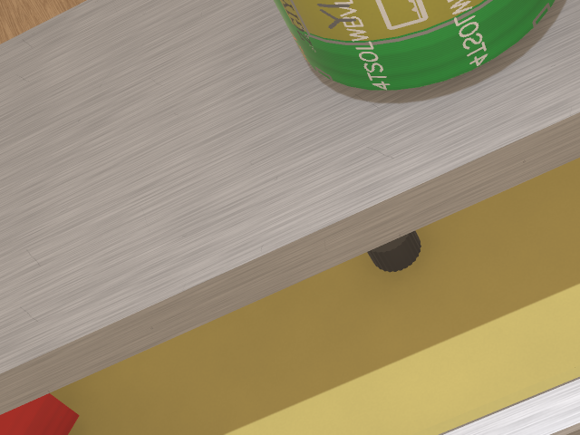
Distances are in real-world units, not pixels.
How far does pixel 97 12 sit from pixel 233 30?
0.229 feet

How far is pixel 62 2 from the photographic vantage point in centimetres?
262.3

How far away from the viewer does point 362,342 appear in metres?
0.317

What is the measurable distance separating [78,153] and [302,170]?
8.7 centimetres

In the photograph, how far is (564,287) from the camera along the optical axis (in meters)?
0.299

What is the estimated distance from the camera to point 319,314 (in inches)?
13.05

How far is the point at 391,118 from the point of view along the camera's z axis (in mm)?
261

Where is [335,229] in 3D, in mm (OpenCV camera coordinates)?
(12, 3, 248)

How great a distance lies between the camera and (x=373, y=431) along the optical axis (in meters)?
0.296

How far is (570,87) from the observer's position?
0.242 metres

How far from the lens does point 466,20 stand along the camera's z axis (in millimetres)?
238

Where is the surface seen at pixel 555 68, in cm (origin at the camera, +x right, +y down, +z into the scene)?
(7.2, -4.0, 24.7)

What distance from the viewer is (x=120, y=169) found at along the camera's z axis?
295mm

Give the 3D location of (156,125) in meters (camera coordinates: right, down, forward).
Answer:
(-0.043, -0.030, 0.301)

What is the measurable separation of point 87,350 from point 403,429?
0.103m

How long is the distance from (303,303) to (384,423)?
60mm
